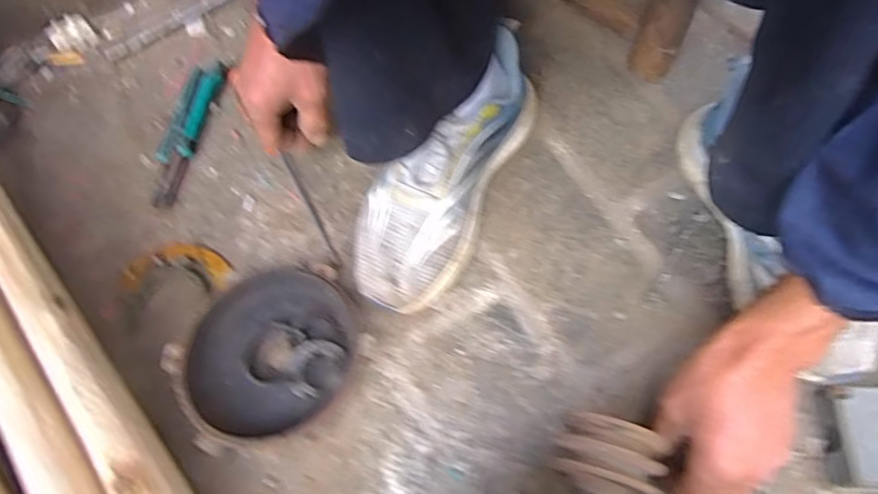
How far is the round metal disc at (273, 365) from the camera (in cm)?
48.6
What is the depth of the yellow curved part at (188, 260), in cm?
53.4
